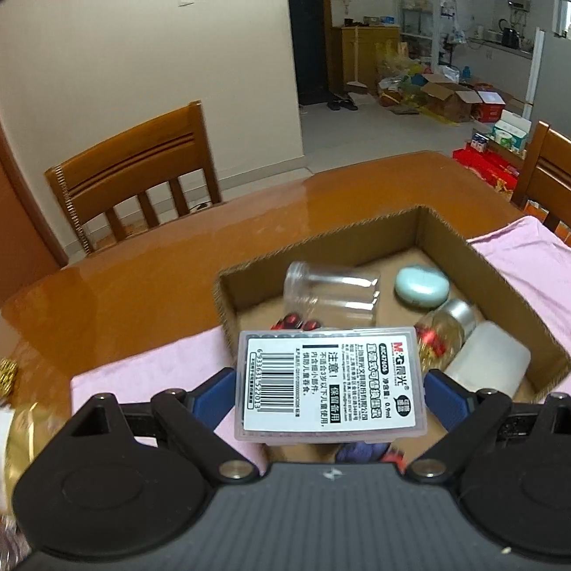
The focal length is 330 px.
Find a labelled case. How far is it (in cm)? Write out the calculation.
Pixel: (332, 382)
Edge pixels: (237, 389), (422, 382)
Size in pixels = √((422 − 237)² + (389 − 382)²) = 185 px
Actual size ≈ 8.2 cm
Distance = focal length × actual size ÷ size in pixels = 330 × 8.2 ÷ 185 = 14.6 cm
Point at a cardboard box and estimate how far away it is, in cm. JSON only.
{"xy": [503, 281], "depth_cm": 27.6}
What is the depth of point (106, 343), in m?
0.34
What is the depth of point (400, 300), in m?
0.35
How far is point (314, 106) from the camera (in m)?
2.99
